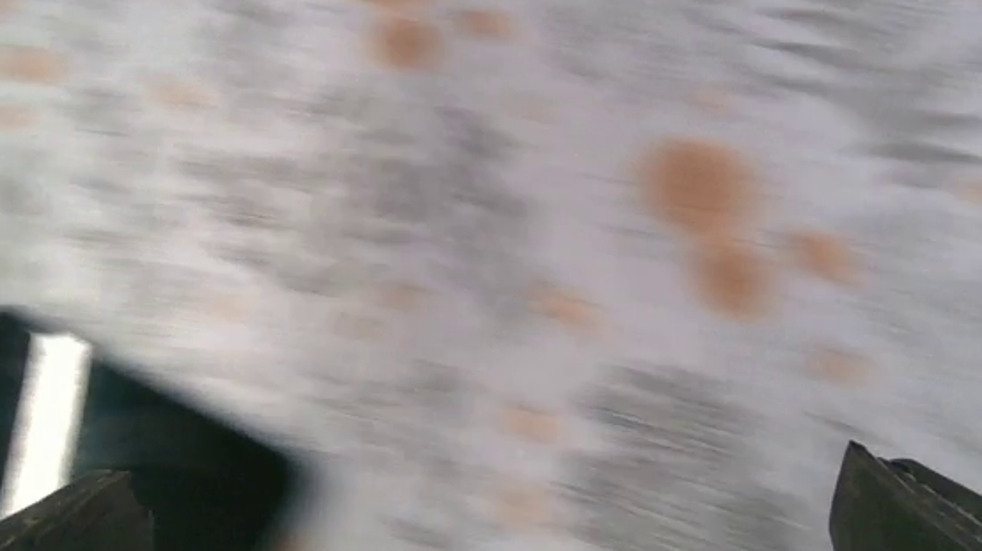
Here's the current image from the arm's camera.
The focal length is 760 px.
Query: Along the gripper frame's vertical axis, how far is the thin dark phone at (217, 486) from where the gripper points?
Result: down 4.5 in
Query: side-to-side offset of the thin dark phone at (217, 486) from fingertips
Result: left 3.9 in
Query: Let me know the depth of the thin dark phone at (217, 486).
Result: 10.2 in
